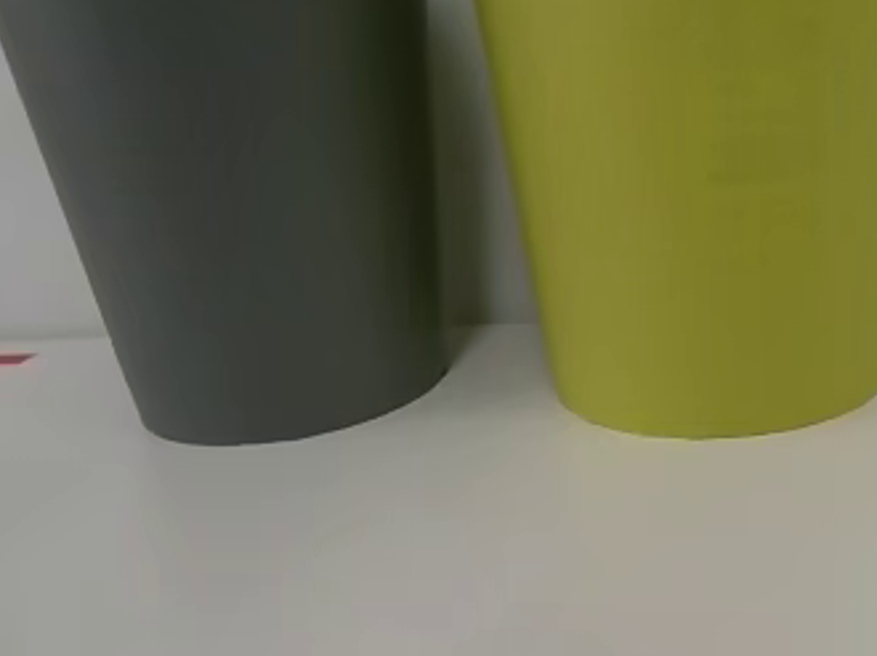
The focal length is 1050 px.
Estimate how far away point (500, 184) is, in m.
0.582
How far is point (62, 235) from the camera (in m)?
0.655
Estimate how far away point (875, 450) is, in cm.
41.2
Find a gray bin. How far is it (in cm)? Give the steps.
Pixel: (240, 147)
Endpoints: (51, 170), (428, 155)
Size in pixels = sqrt((428 - 51)**2 + (170 - 155)**2) = 377 px
Real size ~ 16.3 cm
Distance = focal length * real size / size in pixels = 1050 * 16.3 / 377 = 45.4 cm
